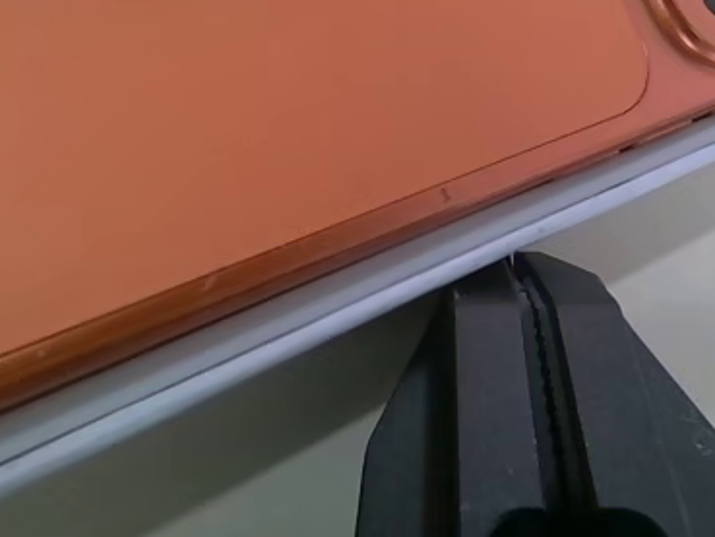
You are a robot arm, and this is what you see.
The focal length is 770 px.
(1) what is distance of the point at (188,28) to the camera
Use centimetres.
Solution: around 7.6 centimetres
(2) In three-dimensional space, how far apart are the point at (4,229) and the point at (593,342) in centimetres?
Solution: around 5.3 centimetres
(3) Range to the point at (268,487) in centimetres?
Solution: around 9.1 centimetres
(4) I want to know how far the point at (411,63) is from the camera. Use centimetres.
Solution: around 8.1 centimetres
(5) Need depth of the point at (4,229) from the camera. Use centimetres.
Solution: around 6.8 centimetres
